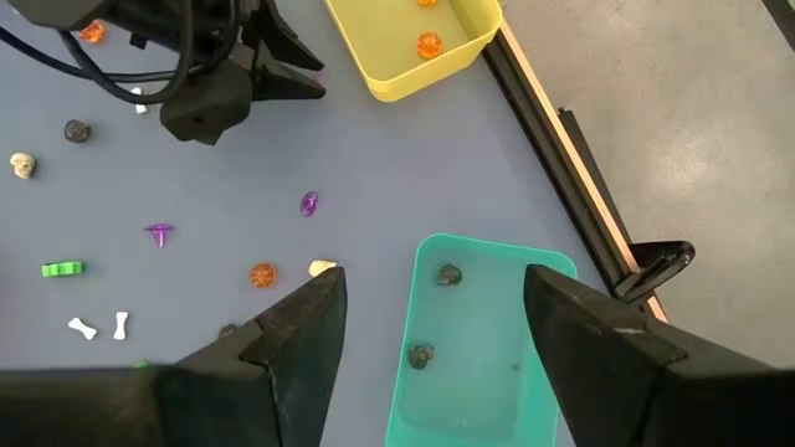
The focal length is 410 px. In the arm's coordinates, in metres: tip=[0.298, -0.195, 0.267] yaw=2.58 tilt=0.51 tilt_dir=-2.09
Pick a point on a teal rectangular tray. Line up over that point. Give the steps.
Teal rectangular tray: at (476, 401)
Where the gripper would land: (414, 286)
Gap right in the picture ~ 0.057 m
Gap up in the picture ~ -0.105 m
Picture right, in the arm's axes = (cos(yaw), sin(yaw)) = (cos(2.58), sin(2.58)) = (-0.846, 0.533)
Picture up, in the arm's axes = (-sin(yaw), cos(yaw)) = (-0.533, -0.846)
Move = gap right * picture right + gap up * picture up = 0.057 * (-0.846, 0.533) + (-0.105) * (-0.533, -0.846) = (0.008, 0.119) m
New position = tip + move = (0.298, -0.195) + (0.008, 0.119) = (0.306, -0.076) m
Distance to move = sqrt(0.008**2 + 0.119**2) = 0.119 m
Lined up to begin with (within 0.02 m)? 0.119 >= 0.02, so no
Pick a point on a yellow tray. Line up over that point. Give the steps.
Yellow tray: at (381, 25)
Where the gripper would land: (414, 286)
Gap right in the picture ~ -0.030 m
Gap up in the picture ~ 0.255 m
Picture right, in the arm's axes = (cos(yaw), sin(yaw)) = (cos(2.58), sin(2.58)) = (-0.846, 0.533)
Picture up, in the arm's axes = (-sin(yaw), cos(yaw)) = (-0.533, -0.846)
Move = gap right * picture right + gap up * picture up = -0.030 * (-0.846, 0.533) + 0.255 * (-0.533, -0.846) = (-0.111, -0.232) m
New position = tip + move = (0.298, -0.195) + (-0.111, -0.232) = (0.187, -0.427) m
Distance to move = sqrt((-0.111)**2 + (-0.232)**2) = 0.257 m
Lined up to begin with (within 0.02 m)? 0.257 >= 0.02, so no
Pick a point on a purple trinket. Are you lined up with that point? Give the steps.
Purple trinket: at (311, 199)
Where the gripper would land: (414, 286)
Gap right in the picture ~ -0.097 m
Gap up in the picture ~ 0.082 m
Picture right, in the arm's axes = (cos(yaw), sin(yaw)) = (cos(2.58), sin(2.58)) = (-0.846, 0.533)
Picture up, in the arm's axes = (-sin(yaw), cos(yaw)) = (-0.533, -0.846)
Move = gap right * picture right + gap up * picture up = -0.097 * (-0.846, 0.533) + 0.082 * (-0.533, -0.846) = (0.038, -0.121) m
New position = tip + move = (0.298, -0.195) + (0.038, -0.121) = (0.336, -0.316) m
Distance to move = sqrt(0.038**2 + (-0.121)**2) = 0.127 m
Lined up (within 0.02 m)? 0.127 >= 0.02, so no
